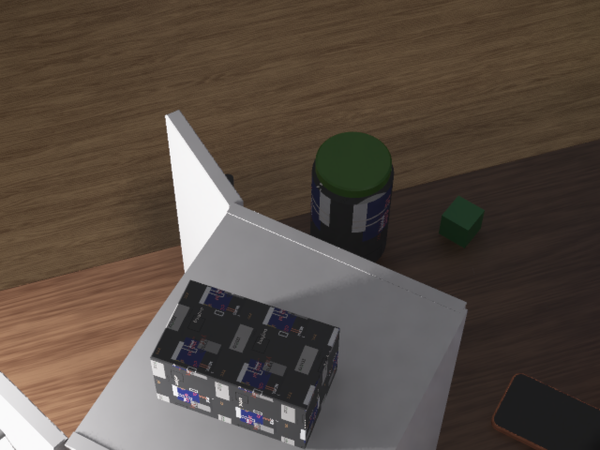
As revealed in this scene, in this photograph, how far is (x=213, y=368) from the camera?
2.824ft

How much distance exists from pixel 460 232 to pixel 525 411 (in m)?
0.22

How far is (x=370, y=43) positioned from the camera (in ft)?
9.27

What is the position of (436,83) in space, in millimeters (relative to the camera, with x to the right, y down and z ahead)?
(310, -321, 2753)

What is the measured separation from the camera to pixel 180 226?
1218mm

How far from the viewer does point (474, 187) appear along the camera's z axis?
1.39 meters

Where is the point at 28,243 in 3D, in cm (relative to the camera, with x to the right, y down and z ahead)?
(-55.7, 3.8, 248.4)

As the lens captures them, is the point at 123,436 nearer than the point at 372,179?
Yes

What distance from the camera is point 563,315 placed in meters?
1.29

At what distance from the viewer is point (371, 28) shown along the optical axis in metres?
2.85

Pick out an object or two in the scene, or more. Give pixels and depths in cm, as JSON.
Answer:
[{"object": "block", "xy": [461, 221], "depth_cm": 132.3}]

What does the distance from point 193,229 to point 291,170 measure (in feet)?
4.71

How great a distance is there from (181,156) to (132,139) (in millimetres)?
1580

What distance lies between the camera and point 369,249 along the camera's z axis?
4.247 ft

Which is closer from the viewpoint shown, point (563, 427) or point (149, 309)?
point (563, 427)

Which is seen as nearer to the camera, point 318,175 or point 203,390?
point 203,390

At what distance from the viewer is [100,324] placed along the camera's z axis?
4.205ft

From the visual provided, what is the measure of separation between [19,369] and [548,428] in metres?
0.54
